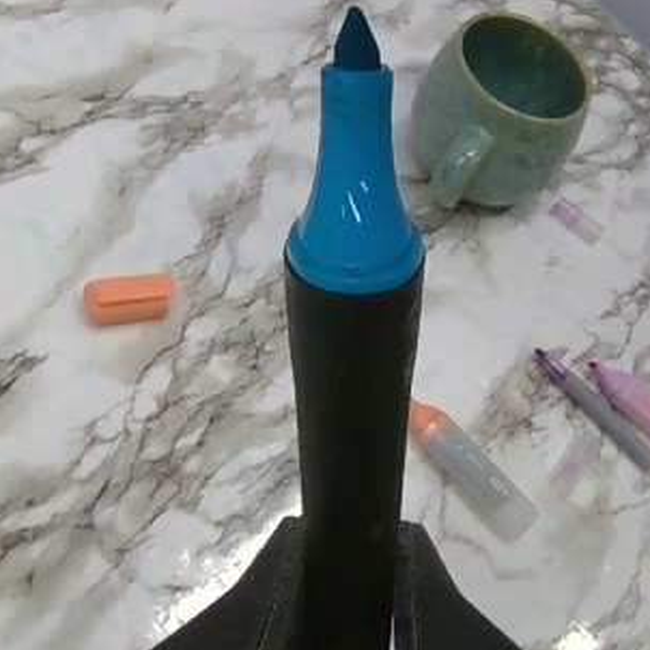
Input: The black pen at (351, 472) is not as close as the teal-green mug at (498, 110) to which side edge of the photo, left or right?
Output: right
Input: With y measured downward from the top of the image, whose center has the higher y number, the black pen at (351, 472) or the teal-green mug at (498, 110)?
Output: the black pen
Input: If the teal-green mug at (498, 110) were nudged away from the picture's centre line, which way would it travel, right or left?
Output: right
Input: Switching sharp focus from the teal-green mug at (498, 110) to the black pen at (351, 472), should the focus distance move farther or nearer?
Output: nearer
